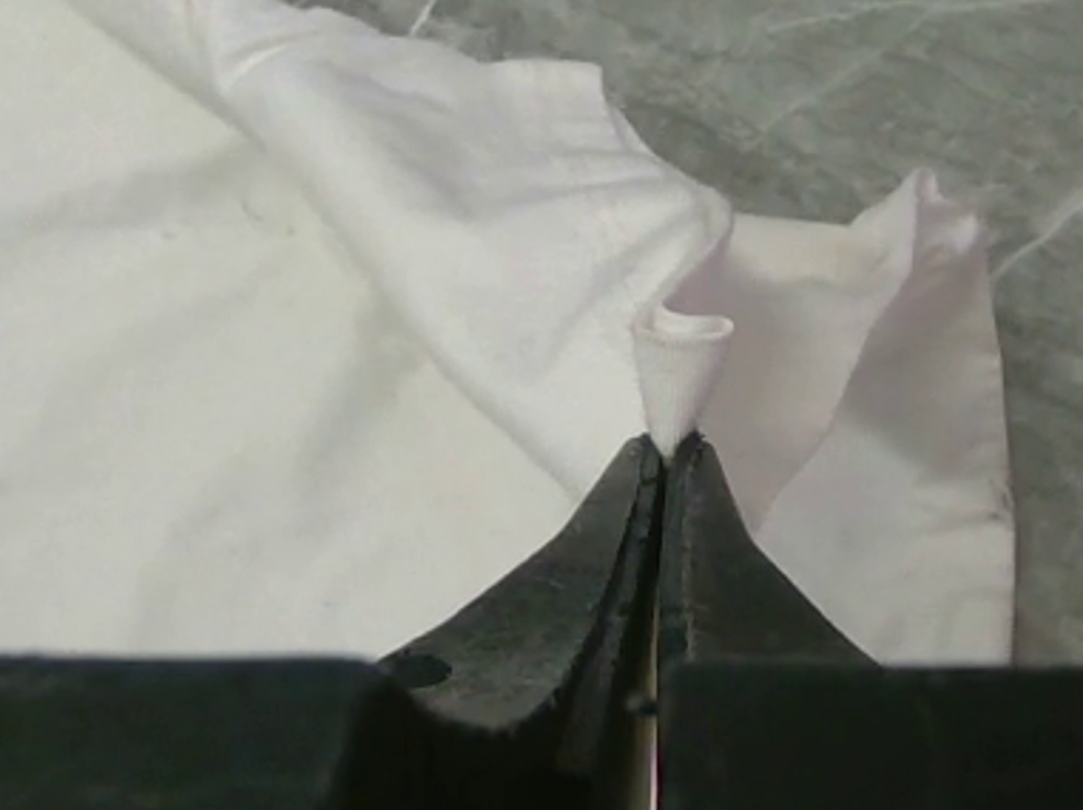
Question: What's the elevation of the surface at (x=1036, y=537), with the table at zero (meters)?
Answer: It's 0.000 m up.

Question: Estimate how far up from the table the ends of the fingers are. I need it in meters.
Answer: I'd estimate 0.161 m.

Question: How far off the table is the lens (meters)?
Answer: The camera is at 0.311 m.

